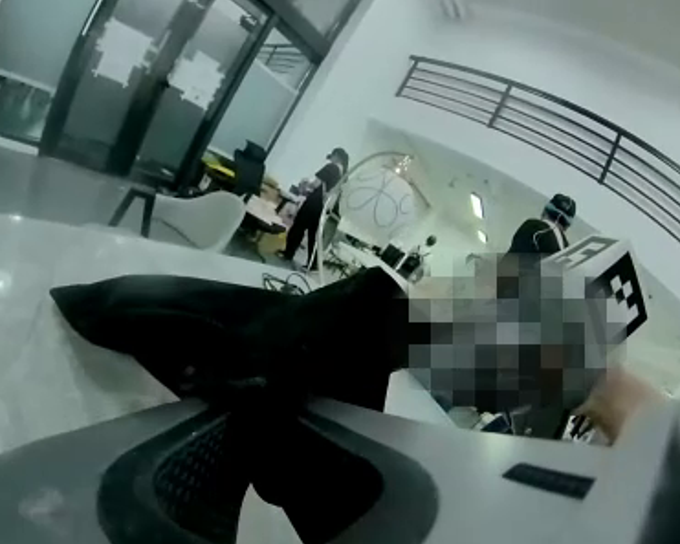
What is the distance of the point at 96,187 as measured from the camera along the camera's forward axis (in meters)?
1.792

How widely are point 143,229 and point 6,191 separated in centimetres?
136.9

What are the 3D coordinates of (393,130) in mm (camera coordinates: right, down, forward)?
(905, -2146, 4131)

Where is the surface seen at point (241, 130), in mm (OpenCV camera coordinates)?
(-1143, -1766, 3022)

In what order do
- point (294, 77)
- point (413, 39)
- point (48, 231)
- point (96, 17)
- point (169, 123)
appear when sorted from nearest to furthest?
1. point (48, 231)
2. point (96, 17)
3. point (169, 123)
4. point (294, 77)
5. point (413, 39)

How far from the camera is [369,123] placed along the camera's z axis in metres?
4.087

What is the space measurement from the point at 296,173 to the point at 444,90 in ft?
8.245

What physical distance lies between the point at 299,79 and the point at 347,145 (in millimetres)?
1211

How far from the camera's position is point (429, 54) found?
3784 millimetres

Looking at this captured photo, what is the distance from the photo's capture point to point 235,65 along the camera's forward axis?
8.064 feet

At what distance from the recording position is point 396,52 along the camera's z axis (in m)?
3.596

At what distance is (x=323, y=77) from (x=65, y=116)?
299.9cm

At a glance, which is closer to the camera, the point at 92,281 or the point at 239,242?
the point at 92,281

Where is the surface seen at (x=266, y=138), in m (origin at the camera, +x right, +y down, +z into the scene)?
(-0.899, -1.791, 3.357)

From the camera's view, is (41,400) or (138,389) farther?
(138,389)

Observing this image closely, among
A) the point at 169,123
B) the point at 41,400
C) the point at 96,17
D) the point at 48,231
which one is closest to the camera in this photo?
the point at 41,400

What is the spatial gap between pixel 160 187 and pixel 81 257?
3040 mm

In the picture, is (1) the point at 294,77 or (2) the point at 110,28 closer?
(2) the point at 110,28

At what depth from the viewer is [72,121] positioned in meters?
1.577

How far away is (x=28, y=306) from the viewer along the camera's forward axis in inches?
7.12

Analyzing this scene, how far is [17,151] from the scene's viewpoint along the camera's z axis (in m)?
1.261

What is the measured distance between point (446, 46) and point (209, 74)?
11.908 ft

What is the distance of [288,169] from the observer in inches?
138.10
